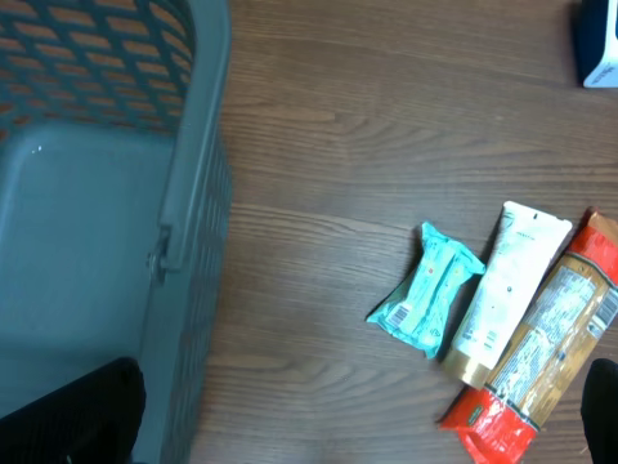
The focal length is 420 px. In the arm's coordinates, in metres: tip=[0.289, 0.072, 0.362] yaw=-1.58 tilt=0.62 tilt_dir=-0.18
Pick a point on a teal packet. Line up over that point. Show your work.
Teal packet: pixel (411, 315)
Where the gripper would land: (316, 314)
Gap right in the picture ≈ 0.098 m
Gap up in the picture ≈ 0.001 m
Picture right, in the arm's axes = (cos(yaw), sin(yaw)) = (cos(-1.58), sin(-1.58)) = (-0.009, -1.000)
Picture up, in the arm's axes = (-sin(yaw), cos(yaw)) = (1.000, -0.009)
Move = gap right × picture right + gap up × picture up = 0.098 × (-0.009, -1.000) + 0.001 × (1.000, -0.009) = (0.000, -0.098) m
New position = tip + move = (0.289, 0.072) + (0.000, -0.098) = (0.289, -0.026) m
Length of the move = √(0.000² + (-0.098)²) = 0.098 m
Lined up before the move (within 0.02 m)? 0.098 ≥ 0.02, so no
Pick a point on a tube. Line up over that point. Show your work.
Tube: pixel (533, 231)
Where the gripper would land: (316, 314)
Gap right in the picture ≈ 0.236 m
Gap up in the picture ≈ 0.092 m
Picture right, in the arm's axes = (cos(yaw), sin(yaw)) = (cos(-1.58), sin(-1.58)) = (-0.009, -1.000)
Picture up, in the arm's axes = (-sin(yaw), cos(yaw)) = (1.000, -0.009)
Move = gap right × picture right + gap up × picture up = 0.236 × (-0.009, -1.000) + 0.092 × (1.000, -0.009) = (0.090, -0.237) m
New position = tip + move = (0.289, 0.072) + (0.090, -0.237) = (0.379, -0.165) m
Length of the move = √(0.090² + (-0.237)²) = 0.254 m
Lined up before the move (within 0.02 m)? 0.254 ≥ 0.02, so no
